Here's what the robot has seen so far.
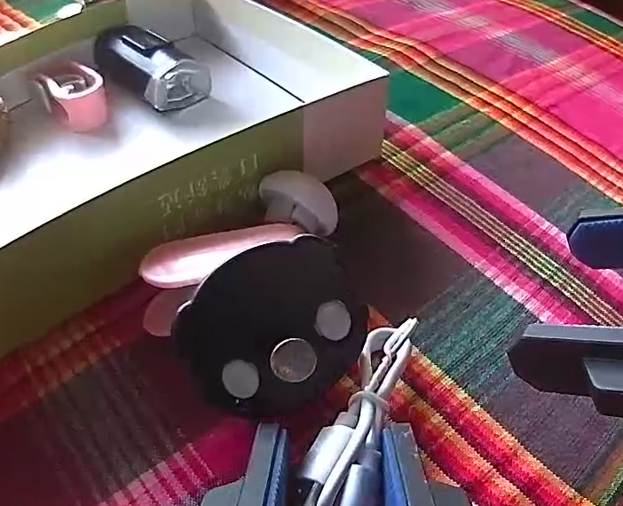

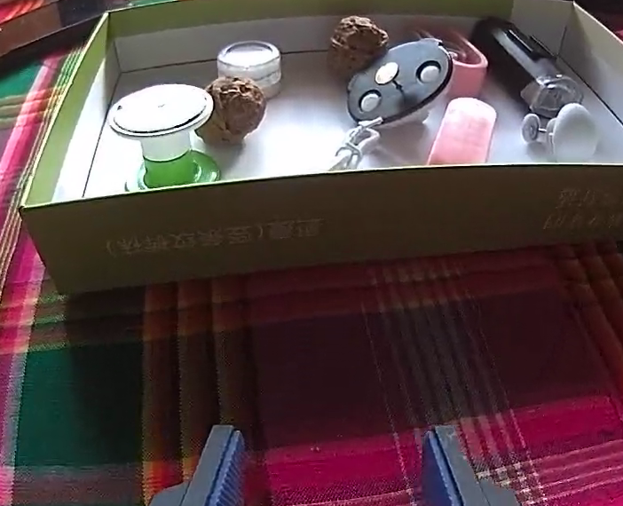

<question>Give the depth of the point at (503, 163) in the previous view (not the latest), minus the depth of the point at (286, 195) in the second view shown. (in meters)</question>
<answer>0.063m</answer>
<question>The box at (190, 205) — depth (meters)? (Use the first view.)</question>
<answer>0.155m</answer>
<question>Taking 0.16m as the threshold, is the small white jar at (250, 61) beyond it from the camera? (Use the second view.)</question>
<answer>yep</answer>
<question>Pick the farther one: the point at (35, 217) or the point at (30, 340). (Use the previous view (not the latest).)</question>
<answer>the point at (35, 217)</answer>
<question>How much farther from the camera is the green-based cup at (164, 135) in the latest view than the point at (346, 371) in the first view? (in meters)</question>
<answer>0.027m</answer>
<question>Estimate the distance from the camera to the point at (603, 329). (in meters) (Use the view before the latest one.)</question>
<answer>0.105m</answer>
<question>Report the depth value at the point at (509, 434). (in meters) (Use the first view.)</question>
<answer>0.128m</answer>
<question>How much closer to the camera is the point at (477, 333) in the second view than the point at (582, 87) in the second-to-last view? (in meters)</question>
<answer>0.107m</answer>
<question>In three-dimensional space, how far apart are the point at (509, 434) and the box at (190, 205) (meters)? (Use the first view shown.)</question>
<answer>0.108m</answer>
